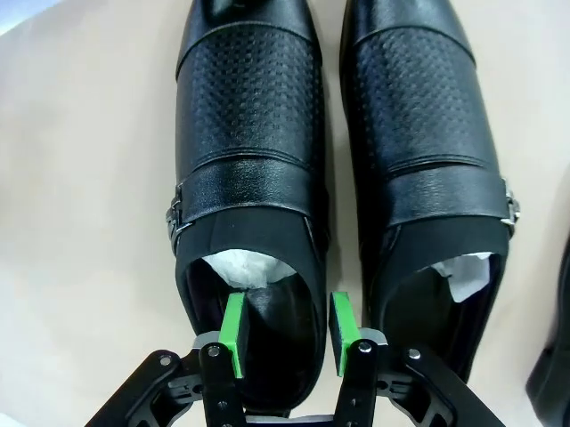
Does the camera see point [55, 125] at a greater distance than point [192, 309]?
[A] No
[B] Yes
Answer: [B]
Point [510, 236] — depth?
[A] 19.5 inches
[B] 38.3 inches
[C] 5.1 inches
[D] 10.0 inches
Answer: [C]
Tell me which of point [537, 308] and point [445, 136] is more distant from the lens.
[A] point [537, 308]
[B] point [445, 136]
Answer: [A]
